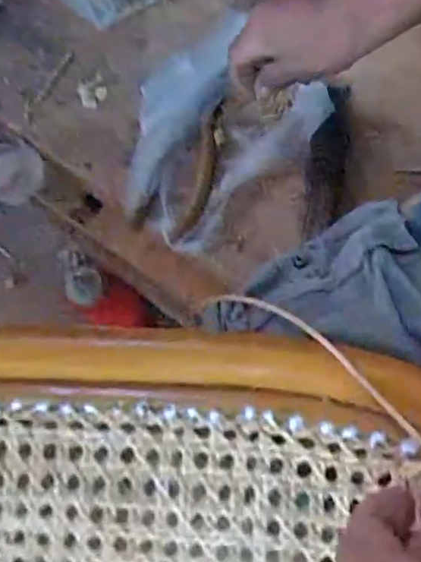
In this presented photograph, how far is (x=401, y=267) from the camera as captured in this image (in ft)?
1.048

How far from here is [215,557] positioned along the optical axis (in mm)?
307

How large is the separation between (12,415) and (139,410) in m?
0.066

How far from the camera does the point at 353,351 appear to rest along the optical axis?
0.972ft

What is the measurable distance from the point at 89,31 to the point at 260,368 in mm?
382

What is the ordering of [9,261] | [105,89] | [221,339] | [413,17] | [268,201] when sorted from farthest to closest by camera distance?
[9,261]
[105,89]
[268,201]
[413,17]
[221,339]

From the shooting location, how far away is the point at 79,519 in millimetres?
327

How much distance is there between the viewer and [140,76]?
0.519m

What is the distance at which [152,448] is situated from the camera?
316 millimetres

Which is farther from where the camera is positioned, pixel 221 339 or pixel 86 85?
pixel 86 85

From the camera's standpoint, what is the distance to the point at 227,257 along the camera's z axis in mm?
465

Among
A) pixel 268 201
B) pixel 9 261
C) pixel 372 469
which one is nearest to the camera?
pixel 372 469

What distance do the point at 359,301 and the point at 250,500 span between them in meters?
0.112

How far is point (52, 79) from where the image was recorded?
53.5cm

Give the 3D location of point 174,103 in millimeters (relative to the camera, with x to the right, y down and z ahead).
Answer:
(-27, -147, 489)

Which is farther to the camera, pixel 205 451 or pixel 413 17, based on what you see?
pixel 413 17

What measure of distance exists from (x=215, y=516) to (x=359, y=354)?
0.105 metres

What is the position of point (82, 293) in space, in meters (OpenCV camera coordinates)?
(-0.125, 0.009, 0.641)

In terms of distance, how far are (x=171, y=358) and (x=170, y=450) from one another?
1.76 inches

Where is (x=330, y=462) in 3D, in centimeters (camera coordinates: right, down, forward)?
(5.9, 8.6, 29.1)

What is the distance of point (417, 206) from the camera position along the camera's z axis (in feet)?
0.981

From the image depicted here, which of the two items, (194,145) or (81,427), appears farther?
(194,145)

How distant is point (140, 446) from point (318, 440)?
0.090 m
